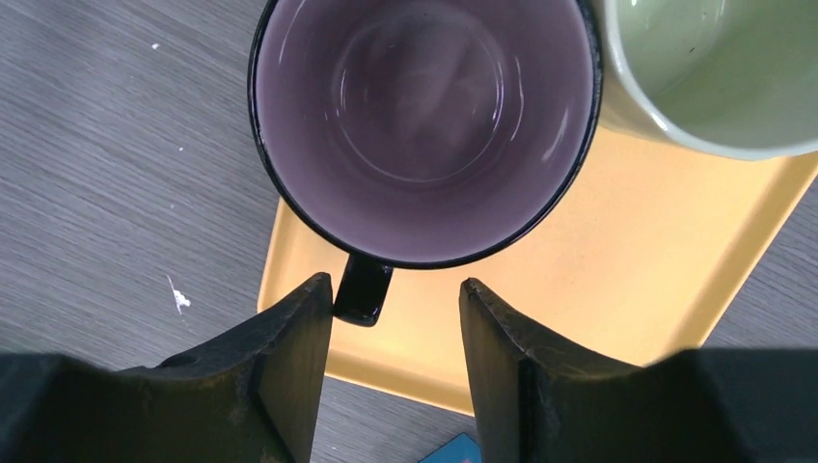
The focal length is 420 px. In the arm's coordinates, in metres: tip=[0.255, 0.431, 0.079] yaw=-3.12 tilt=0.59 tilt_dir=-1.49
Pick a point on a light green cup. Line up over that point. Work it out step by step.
Light green cup: at (711, 91)
Where the gripper would land: (395, 287)
Error right in the picture: about 0.121 m
Error up in the picture: about 0.068 m
Picture right, in the arm's axes = (cos(yaw), sin(yaw)) = (cos(-3.12), sin(-3.12)) = (-1.000, -0.022)
Picture up, in the arm's axes = (-sin(yaw), cos(yaw)) = (0.022, -1.000)
Move = error right * picture right + error up * picture up = 0.121 * (-1.000, -0.022) + 0.068 * (0.022, -1.000) = (-0.120, -0.071) m
New position = tip + move = (0.255, 0.431) + (-0.120, -0.071) = (0.135, 0.360) m
Distance to move = sqrt((-0.120)^2 + (-0.071)^2) = 0.139 m
Lined up before moving (within 0.02 m)? 0.139 >= 0.02, so no
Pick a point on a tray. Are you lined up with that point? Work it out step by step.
Tray: at (626, 272)
Where the gripper would land: (395, 287)
Error right in the picture: about 0.114 m
Error up in the picture: about -0.017 m (measured in the arm's xy plane; from this camera angle, the point appears above the landing spot)
Picture right, in the arm's axes = (cos(yaw), sin(yaw)) = (cos(-3.12), sin(-3.12)) = (-1.000, -0.022)
Picture up, in the arm's axes = (-sin(yaw), cos(yaw)) = (0.022, -1.000)
Move = error right * picture right + error up * picture up = 0.114 * (-1.000, -0.022) + (-0.017) * (0.022, -1.000) = (-0.114, 0.014) m
New position = tip + move = (0.255, 0.431) + (-0.114, 0.014) = (0.141, 0.445) m
Distance to move = sqrt((-0.114)^2 + 0.014^2) = 0.115 m
Lined up (within 0.02 m)? 0.115 >= 0.02, so no
